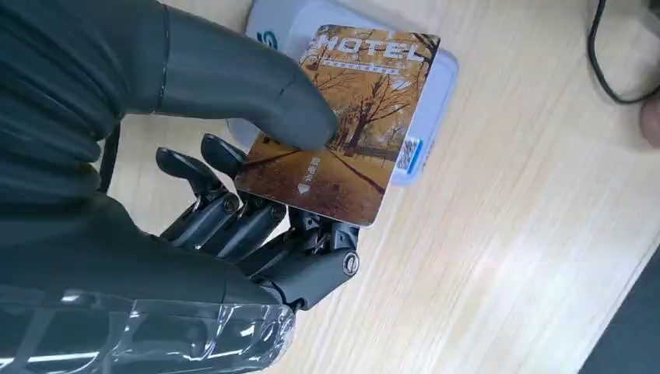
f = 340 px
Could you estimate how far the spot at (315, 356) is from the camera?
28.4 centimetres
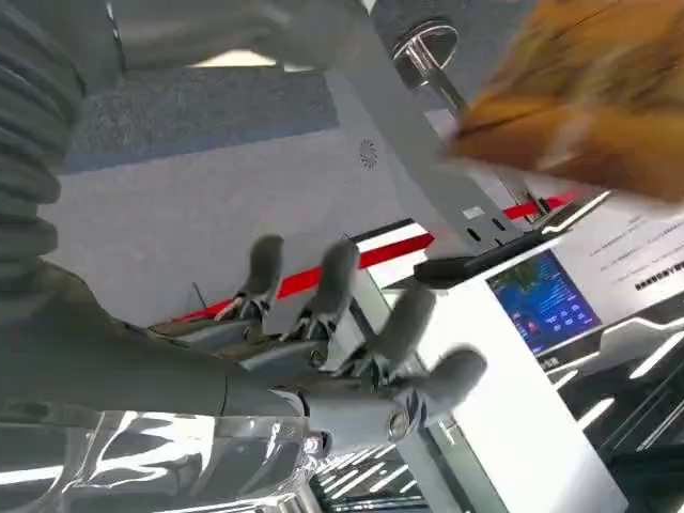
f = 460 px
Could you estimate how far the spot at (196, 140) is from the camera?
178.5 centimetres
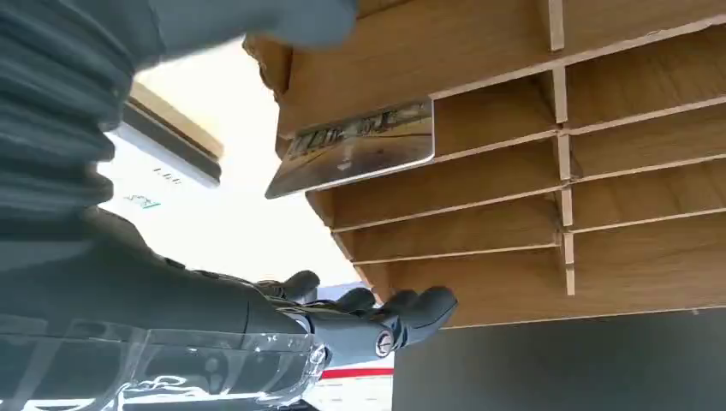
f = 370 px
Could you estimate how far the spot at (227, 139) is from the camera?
27.9 centimetres
